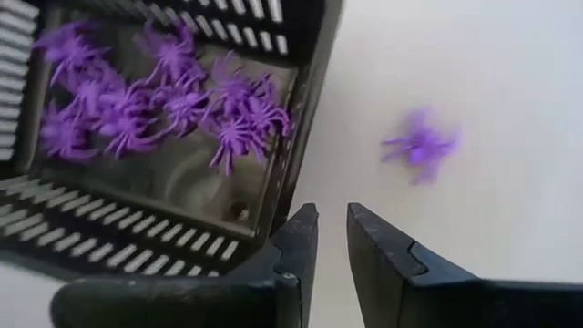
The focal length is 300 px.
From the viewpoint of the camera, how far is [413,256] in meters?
0.066

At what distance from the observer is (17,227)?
4.80 inches

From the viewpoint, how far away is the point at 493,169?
0.455 ft

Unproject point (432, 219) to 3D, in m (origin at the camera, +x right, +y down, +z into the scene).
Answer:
(0.068, 0.025, 0.144)

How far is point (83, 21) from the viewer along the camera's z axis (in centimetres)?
15.6

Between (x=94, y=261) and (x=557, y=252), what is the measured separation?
205 millimetres

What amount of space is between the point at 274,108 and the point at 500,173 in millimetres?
112

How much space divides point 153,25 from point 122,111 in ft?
0.156

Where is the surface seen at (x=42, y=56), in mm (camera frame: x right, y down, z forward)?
(-137, -60, 158)

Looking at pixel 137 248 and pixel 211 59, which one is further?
pixel 211 59

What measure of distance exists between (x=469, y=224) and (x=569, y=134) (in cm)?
6.1

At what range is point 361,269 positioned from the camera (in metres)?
0.083

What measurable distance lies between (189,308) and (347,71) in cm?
13.0

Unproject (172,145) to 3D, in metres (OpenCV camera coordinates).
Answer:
(-0.064, -0.012, 0.155)

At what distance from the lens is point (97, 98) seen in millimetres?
155

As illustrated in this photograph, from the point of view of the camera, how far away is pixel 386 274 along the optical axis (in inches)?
2.52

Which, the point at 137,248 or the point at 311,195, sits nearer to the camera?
the point at 137,248

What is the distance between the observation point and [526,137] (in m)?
0.136

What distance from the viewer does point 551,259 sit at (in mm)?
139

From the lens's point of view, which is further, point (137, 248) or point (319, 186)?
point (319, 186)

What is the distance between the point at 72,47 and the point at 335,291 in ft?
0.617
